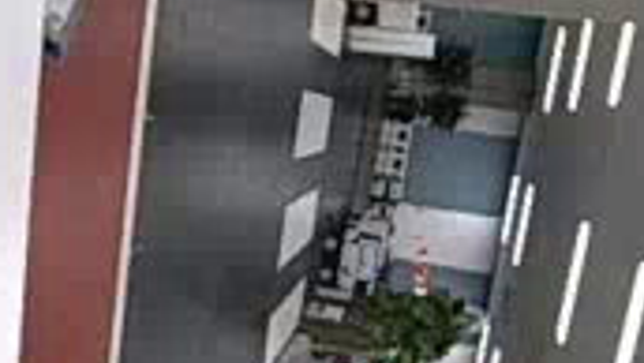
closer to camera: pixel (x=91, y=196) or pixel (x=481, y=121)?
pixel (x=91, y=196)
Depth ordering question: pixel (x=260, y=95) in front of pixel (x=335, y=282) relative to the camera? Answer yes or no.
Yes
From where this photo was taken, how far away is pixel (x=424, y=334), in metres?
9.29
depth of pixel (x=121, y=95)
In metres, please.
2.82
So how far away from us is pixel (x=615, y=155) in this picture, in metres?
7.91
